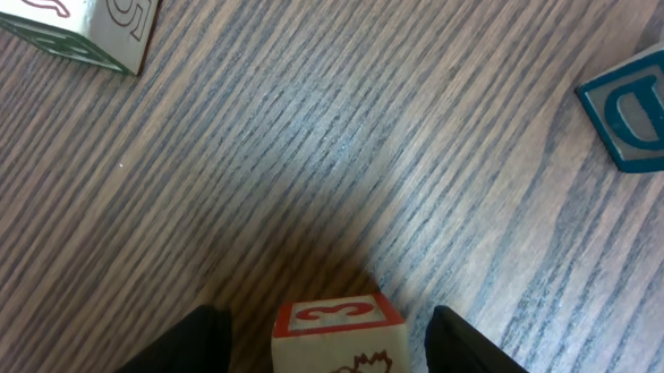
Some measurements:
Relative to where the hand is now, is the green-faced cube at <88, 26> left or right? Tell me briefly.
Confirmed: left.
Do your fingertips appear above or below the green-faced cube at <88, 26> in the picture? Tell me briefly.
The fingertips appear below the green-faced cube at <88, 26> in the picture.
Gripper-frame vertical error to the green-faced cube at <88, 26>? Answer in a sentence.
It's 7.0 centimeters up in the gripper's frame.
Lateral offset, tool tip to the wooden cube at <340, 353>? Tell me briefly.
Around 0.6 centimeters to the right.
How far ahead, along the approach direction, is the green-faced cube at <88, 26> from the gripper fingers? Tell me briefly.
Around 2.1 centimeters to go.
